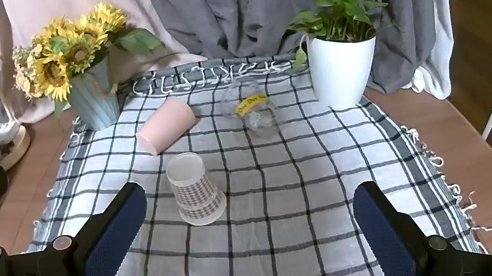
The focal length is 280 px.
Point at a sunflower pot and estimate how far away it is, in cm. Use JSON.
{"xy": [93, 99], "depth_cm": 55.4}
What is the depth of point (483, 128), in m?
0.43
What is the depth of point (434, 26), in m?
0.49
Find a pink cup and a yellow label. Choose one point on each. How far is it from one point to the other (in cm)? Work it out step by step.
Pink cup: pixel (174, 117), depth ≈ 52.2 cm
Yellow label: pixel (251, 101), depth ≈ 50.6 cm
Difference in the image plane ≈ 15.2 cm
Depth difference = 52.2 - 50.6 = 1.6 cm
Total distance = √(difference in the image plane² + depth difference²) = √(15.2² + 1.6²) = 15.3 cm
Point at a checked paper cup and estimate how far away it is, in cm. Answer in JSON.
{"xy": [199, 198], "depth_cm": 35.6}
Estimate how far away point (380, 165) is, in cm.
42.6
